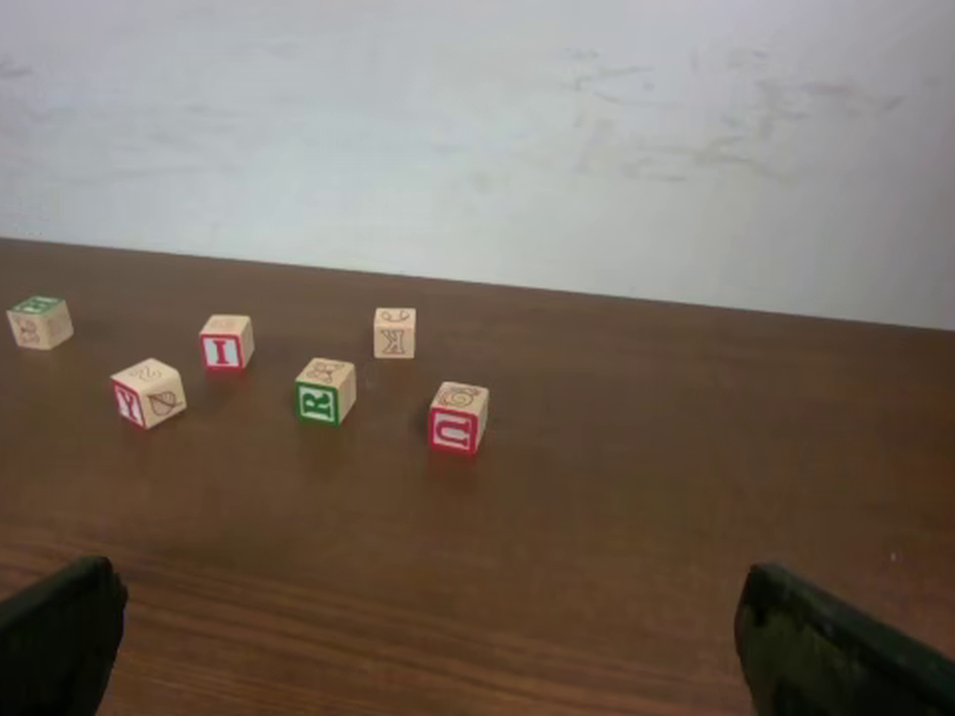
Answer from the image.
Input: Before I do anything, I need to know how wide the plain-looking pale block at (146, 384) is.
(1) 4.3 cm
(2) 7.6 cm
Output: 1
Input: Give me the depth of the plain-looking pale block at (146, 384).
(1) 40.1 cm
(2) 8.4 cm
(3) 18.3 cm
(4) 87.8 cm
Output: 1
